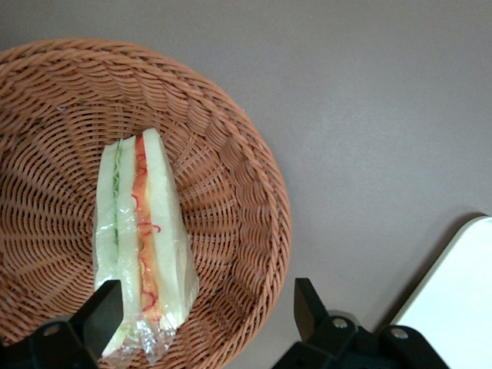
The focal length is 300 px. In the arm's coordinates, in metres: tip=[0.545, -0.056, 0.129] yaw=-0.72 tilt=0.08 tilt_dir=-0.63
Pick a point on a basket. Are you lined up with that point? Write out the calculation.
Basket: at (75, 95)
Spot straight below the gripper: (224, 226)
Offset right in the picture ≈ -0.117 m
Offset up in the picture ≈ 0.115 m
Picture right, in the arm's axes = (cos(yaw), sin(yaw)) = (cos(-0.72), sin(-0.72)) = (0.752, -0.659)
Picture up, in the arm's axes = (-sin(yaw), cos(yaw)) = (0.659, 0.752)
Move = offset right × picture right + offset up × picture up = -0.117 × (0.752, -0.659) + 0.115 × (0.659, 0.752) = (-0.012, 0.164) m
New position = tip + move = (0.545, -0.056) + (-0.012, 0.164) = (0.533, 0.108) m
Distance to move = √((-0.012)² + 0.164²) = 0.164 m
Lined up (within 0.02 m)? 0.164 ≥ 0.02, so no
